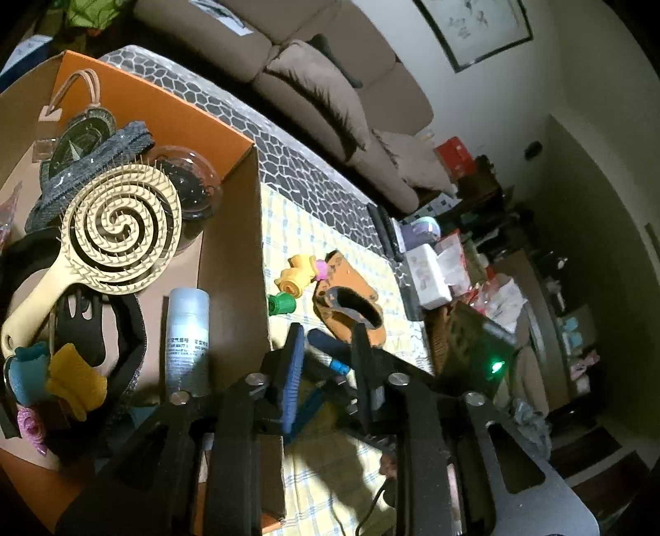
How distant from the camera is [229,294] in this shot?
175 mm

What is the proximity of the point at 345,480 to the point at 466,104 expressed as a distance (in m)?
2.490

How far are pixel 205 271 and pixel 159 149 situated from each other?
4.53 inches

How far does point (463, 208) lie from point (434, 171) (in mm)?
1006

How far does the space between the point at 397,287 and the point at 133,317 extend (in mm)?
559

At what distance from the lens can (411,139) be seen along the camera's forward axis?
1600 mm

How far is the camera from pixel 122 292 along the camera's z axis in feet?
0.395

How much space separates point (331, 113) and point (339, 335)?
2.792ft

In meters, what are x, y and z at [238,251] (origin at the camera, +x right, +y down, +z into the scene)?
(-0.067, -0.011, 0.184)

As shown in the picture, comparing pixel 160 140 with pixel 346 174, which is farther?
pixel 346 174

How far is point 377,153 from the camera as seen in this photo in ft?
3.984

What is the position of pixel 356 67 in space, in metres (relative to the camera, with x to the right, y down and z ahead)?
(0.166, -1.167, 1.158)

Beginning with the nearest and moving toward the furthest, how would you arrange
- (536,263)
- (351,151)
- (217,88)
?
1. (217,88)
2. (351,151)
3. (536,263)

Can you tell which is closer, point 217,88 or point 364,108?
point 217,88

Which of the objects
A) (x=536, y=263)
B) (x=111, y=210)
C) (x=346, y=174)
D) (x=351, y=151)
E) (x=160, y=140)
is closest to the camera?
(x=111, y=210)

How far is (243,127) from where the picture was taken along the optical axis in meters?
0.378

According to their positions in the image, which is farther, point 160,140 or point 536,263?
point 536,263

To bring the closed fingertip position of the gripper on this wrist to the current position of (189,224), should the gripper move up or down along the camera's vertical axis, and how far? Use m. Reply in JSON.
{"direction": "up", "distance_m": 0.066}

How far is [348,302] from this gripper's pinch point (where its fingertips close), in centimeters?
21.4

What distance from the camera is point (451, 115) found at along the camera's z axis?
1.746 m

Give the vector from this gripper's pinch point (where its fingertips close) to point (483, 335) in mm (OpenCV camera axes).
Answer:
(104, 12, 12)

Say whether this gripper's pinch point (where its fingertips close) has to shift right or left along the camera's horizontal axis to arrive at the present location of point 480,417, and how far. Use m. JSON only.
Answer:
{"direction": "right", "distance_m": 0.044}

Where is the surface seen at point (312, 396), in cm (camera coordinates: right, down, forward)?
(-1.7, 14.3, 25.4)

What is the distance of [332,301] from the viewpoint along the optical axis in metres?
0.333

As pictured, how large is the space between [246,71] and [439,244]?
87.6 centimetres

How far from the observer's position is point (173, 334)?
0.150 m

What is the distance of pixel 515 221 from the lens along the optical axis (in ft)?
9.233
